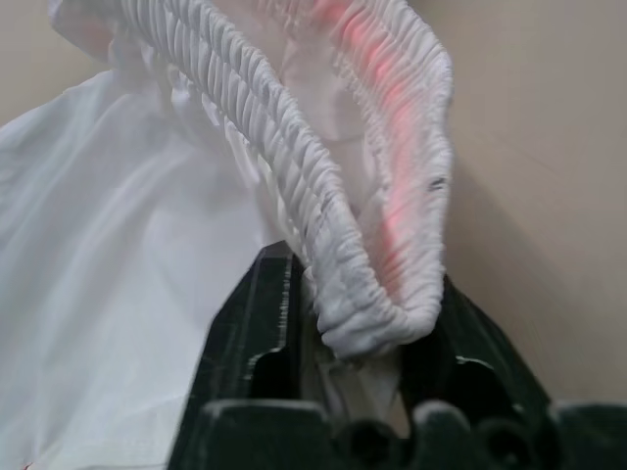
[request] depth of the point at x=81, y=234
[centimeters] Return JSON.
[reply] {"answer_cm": 18.7}
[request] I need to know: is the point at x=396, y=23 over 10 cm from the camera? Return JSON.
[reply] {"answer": false}
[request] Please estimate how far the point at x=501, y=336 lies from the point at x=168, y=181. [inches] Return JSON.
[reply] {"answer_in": 6.4}
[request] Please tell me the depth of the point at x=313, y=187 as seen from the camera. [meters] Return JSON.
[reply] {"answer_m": 0.067}
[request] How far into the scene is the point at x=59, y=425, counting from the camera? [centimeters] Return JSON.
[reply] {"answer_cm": 15.7}
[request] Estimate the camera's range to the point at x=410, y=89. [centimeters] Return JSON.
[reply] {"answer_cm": 7.8}
